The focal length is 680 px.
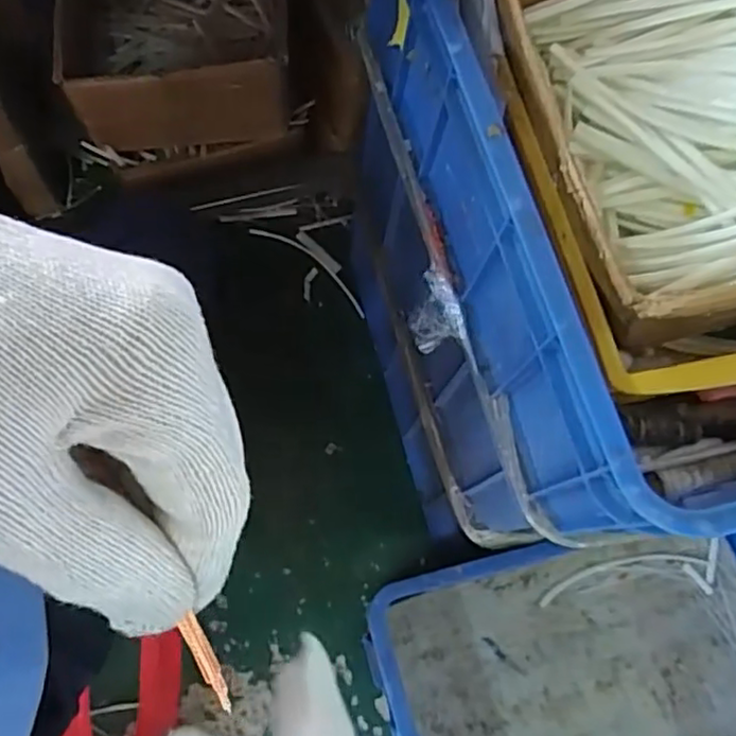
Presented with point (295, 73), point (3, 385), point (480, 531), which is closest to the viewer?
point (3, 385)

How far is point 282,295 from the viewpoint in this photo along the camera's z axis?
1180 mm

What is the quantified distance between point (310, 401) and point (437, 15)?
0.711 meters

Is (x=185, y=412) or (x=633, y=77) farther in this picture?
(x=633, y=77)

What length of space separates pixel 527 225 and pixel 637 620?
0.819 metres

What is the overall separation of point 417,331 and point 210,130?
53.2 cm

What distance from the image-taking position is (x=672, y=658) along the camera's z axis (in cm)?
108.6

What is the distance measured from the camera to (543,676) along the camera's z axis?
3.457 feet

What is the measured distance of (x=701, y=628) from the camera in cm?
110.5

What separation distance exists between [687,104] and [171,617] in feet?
1.906

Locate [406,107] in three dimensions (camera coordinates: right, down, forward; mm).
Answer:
(35, -266, 704)

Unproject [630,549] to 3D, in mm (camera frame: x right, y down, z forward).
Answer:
(386, 274, 1104)

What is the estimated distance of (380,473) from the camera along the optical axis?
3.646 feet

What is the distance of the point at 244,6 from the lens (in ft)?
3.421

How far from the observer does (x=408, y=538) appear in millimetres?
1070

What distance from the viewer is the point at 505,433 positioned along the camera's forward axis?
633 millimetres

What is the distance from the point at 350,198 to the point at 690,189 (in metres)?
0.681

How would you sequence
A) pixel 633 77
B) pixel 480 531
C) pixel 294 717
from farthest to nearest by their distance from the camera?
pixel 480 531
pixel 633 77
pixel 294 717

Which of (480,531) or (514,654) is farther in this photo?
(514,654)

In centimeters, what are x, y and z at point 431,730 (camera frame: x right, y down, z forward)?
(8.1, 51.2, 99.9)

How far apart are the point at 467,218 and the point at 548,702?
766 mm

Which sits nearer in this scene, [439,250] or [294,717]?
[294,717]

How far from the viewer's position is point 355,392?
1.148m
